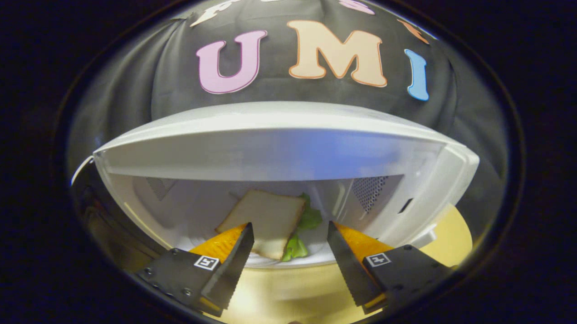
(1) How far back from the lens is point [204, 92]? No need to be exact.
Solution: I'd estimate 0.40 m.
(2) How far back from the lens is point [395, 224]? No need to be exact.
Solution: I'd estimate 0.12 m.
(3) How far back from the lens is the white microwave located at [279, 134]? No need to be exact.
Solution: I'd estimate 0.06 m.
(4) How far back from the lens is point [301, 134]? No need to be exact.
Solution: I'd estimate 0.06 m.
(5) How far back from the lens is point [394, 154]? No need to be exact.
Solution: I'd estimate 0.07 m.
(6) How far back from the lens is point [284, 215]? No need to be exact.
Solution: I'd estimate 0.19 m.
